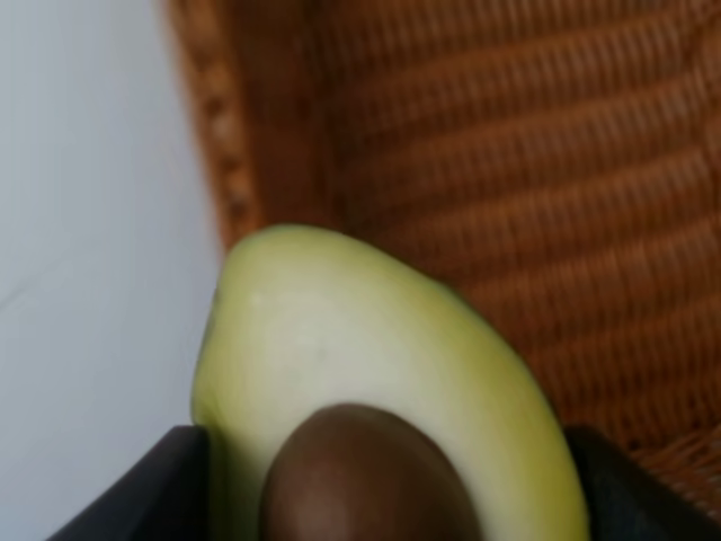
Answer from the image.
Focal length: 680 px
**Farther one, the surface at (221,123) or the surface at (678,383)?**
The surface at (678,383)

**How far into the scene is the surface at (138,508), counting from the camera?**
0.098 m

**how much further is the surface at (468,167) than the surface at (265,154) from the cam**
0.042 m

**For this image, determine the depth of the surface at (624,158).**
0.224 m

**Tell me the distance between the surface at (631,388) and the surface at (221,123).**
0.156 m

**How far does the surface at (631,388) lie from the point of view of this shot?**
0.227 m

